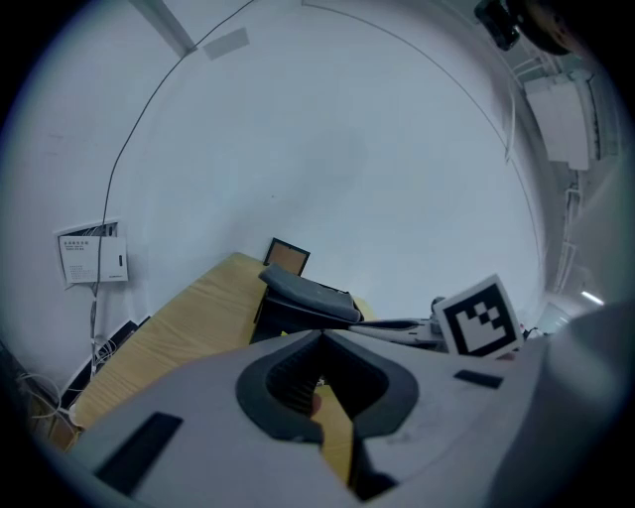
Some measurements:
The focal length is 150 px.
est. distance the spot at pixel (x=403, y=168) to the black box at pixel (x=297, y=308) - 0.635 meters.
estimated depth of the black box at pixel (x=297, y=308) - 0.295 meters.
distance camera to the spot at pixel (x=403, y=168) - 0.508 meters.
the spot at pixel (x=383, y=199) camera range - 0.537 meters.
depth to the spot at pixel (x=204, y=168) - 0.433 meters.
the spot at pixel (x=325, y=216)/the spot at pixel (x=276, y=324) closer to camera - The spot at pixel (x=276, y=324).
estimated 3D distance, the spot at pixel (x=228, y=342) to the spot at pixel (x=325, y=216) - 0.471 meters.
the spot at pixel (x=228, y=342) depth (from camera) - 0.215 meters.
